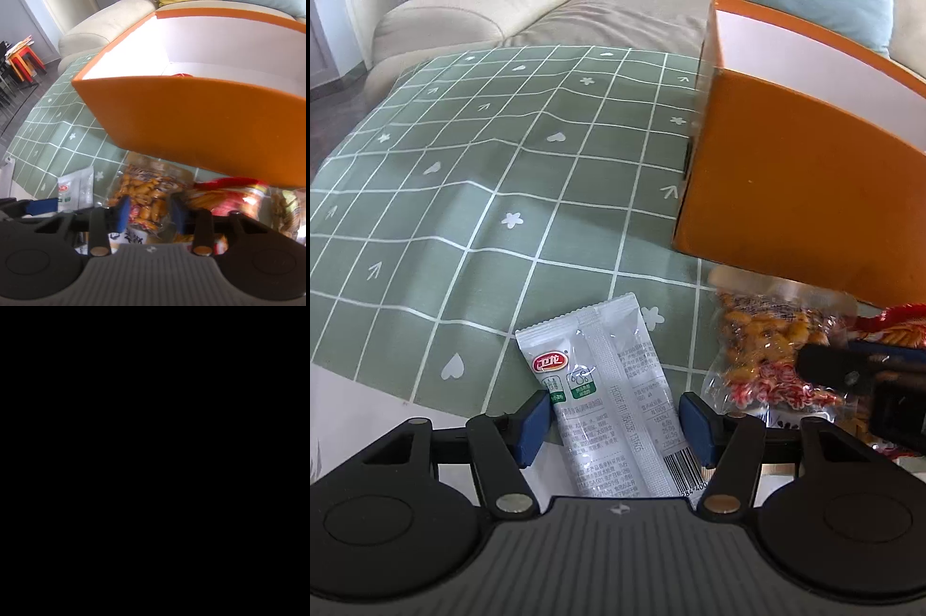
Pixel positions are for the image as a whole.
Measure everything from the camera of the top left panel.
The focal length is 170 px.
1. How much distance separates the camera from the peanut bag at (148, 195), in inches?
6.5 inches
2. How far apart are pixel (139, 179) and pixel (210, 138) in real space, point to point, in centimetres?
8.6 centimetres
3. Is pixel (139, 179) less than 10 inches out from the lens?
Yep
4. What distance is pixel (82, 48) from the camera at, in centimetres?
58.1 centimetres
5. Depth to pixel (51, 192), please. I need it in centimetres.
22.8 centimetres
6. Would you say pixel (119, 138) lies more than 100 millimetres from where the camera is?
Yep
